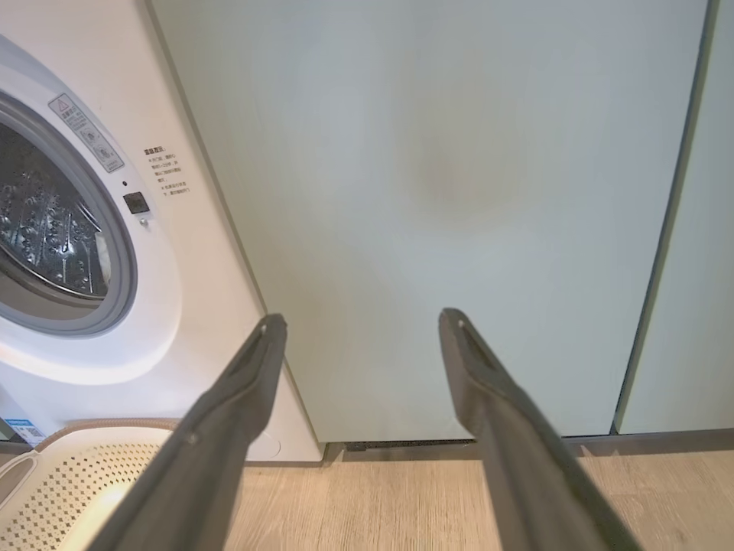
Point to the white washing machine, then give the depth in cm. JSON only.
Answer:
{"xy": [197, 307], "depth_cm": 43.1}

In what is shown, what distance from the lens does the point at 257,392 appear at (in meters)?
0.08

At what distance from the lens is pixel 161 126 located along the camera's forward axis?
324 mm

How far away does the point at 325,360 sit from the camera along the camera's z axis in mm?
459

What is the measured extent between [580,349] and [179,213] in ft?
1.49

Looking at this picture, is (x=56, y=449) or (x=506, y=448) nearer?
(x=506, y=448)

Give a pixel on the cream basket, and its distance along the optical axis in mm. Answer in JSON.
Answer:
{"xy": [53, 474], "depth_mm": 566}

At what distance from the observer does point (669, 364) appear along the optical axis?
16.60 inches

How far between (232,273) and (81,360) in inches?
12.95

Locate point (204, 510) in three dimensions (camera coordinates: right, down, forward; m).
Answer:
(-0.027, 0.039, 0.061)

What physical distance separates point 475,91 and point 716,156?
0.21 metres

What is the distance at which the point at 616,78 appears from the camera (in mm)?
279

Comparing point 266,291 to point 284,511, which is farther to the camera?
point 284,511

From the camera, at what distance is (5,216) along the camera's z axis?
18.99 inches

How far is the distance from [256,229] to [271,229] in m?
0.02

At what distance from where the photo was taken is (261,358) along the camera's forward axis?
0.287 feet

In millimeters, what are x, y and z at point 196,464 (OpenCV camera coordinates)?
(-29, 33, 64)

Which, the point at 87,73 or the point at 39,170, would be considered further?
the point at 39,170

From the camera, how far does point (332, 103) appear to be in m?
0.30
